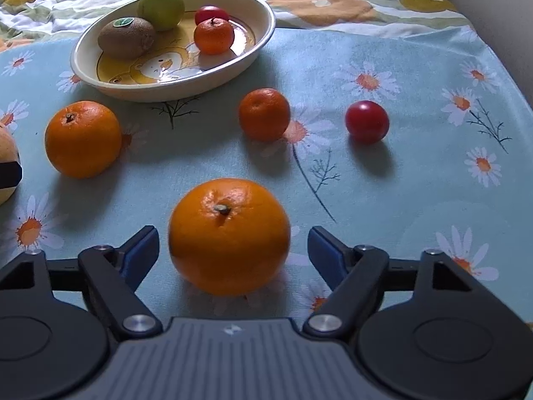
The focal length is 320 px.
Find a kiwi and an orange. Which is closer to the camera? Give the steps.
Kiwi: pixel (124, 38), depth ≈ 27.4 cm
Orange: pixel (227, 229), depth ≈ 11.7 cm
Comparison: 11.7 < 27.4
Closer to the camera: orange
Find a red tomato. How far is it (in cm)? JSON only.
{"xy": [366, 120], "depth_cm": 20.3}
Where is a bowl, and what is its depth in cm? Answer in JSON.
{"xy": [171, 71], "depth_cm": 27.8}
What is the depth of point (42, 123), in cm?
26.1
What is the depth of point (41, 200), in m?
0.21
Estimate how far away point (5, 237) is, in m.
0.19
